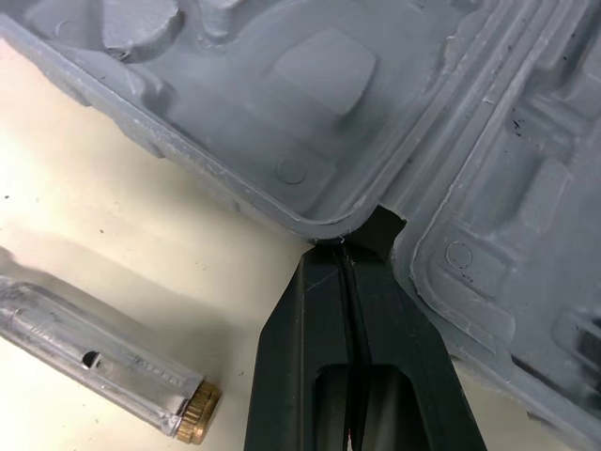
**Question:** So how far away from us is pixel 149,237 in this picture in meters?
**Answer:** The depth is 0.094 m.

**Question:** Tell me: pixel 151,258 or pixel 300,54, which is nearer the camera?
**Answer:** Going with pixel 151,258.

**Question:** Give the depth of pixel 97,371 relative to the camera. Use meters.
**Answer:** It's about 0.080 m away.

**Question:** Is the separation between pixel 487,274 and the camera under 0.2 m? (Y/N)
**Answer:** Y

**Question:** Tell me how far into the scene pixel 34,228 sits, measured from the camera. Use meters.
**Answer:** The camera is 0.091 m from pixel 34,228.

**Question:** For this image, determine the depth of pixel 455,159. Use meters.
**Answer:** Its depth is about 0.097 m.

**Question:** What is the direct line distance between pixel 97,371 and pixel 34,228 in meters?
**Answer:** Just about 0.039 m.

